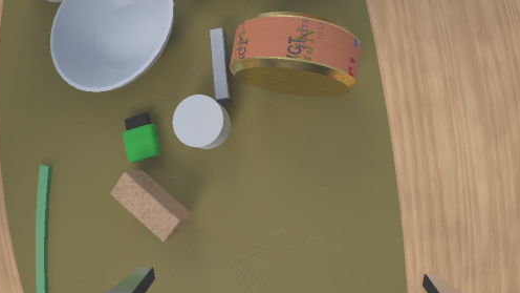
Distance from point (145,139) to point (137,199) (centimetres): 5.1
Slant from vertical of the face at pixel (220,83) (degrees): 90
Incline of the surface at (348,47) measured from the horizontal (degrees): 49
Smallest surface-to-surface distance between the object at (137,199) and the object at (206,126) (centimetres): 4.3
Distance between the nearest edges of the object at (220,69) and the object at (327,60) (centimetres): 1.2
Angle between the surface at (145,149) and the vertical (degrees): 88
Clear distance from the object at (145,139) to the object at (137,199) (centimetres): 0.8
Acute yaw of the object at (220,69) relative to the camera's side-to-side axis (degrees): 83
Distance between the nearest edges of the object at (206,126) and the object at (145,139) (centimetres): 2.2
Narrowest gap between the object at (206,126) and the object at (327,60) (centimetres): 2.2
